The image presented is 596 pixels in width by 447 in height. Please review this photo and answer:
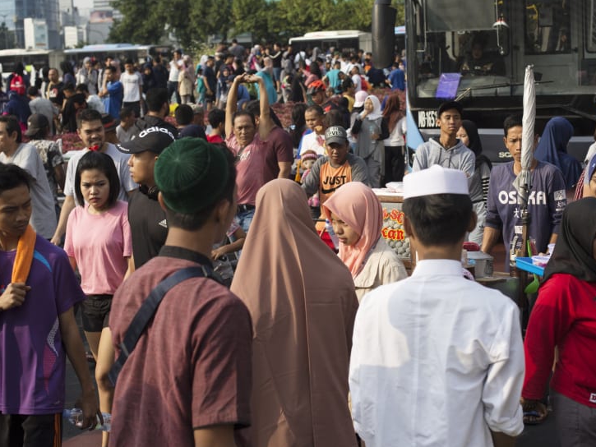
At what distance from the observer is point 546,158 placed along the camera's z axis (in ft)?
26.7

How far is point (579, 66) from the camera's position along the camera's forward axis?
33.3 ft

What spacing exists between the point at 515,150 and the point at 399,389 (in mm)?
4576

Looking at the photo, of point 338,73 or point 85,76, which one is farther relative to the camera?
point 85,76

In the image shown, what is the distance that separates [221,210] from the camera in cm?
268

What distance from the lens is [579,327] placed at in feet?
12.5

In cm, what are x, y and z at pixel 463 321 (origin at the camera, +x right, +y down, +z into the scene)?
(48, 29, 289)

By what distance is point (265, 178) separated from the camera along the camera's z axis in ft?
28.3

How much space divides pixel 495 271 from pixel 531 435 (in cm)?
236

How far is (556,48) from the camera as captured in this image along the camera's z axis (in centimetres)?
1020

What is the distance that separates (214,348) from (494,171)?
514 cm

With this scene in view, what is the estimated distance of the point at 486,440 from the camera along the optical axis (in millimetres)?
2959

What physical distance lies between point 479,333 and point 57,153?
268 inches

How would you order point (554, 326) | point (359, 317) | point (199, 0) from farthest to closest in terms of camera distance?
1. point (199, 0)
2. point (554, 326)
3. point (359, 317)

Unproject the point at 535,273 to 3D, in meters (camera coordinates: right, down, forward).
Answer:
(1.36, 0.29, 5.67)

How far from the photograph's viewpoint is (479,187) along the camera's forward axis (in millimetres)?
8432

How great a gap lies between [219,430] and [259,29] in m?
78.8

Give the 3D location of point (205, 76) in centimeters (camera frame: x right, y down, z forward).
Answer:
(-270, -430, 2872)

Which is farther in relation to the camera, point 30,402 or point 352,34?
point 352,34

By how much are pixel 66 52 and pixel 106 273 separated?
169 ft

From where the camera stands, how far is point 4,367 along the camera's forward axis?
157 inches

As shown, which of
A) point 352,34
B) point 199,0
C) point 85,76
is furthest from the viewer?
point 199,0

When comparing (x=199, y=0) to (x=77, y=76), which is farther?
(x=199, y=0)
